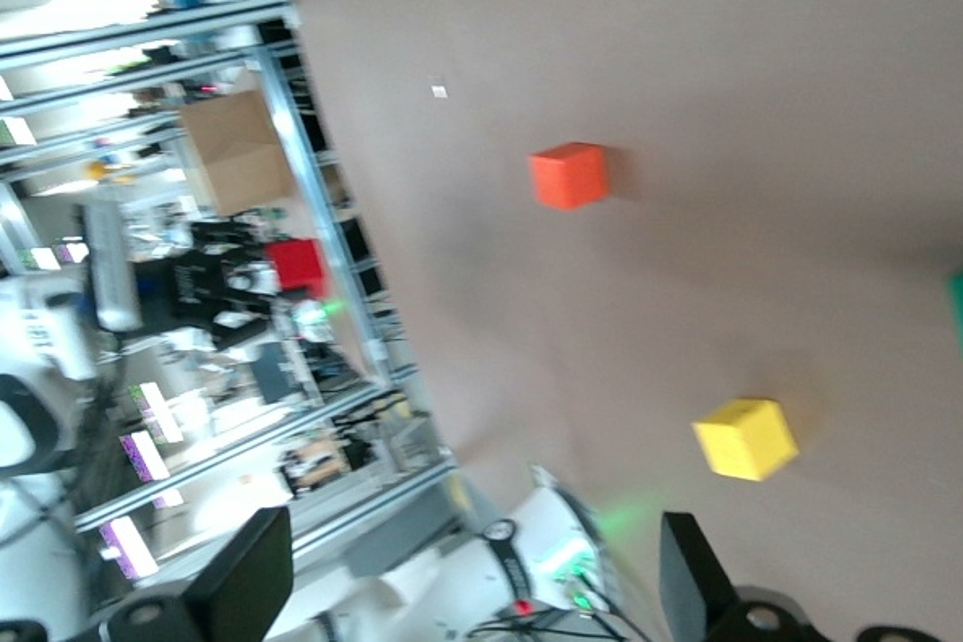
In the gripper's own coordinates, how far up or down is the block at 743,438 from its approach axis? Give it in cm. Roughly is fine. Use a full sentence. The up/down offset of the block at 743,438 from the tool axis, in the gripper frame, is 9 centimetres down.
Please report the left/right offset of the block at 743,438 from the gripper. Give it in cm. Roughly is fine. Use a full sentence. The side-to-side move that centers the gripper on the block at 743,438 is 18 centimetres to the right.
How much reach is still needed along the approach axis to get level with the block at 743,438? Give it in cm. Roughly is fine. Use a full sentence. Along the gripper's pointing direction, the block at 743,438 lies ahead of the fingertips by 31 centimetres.
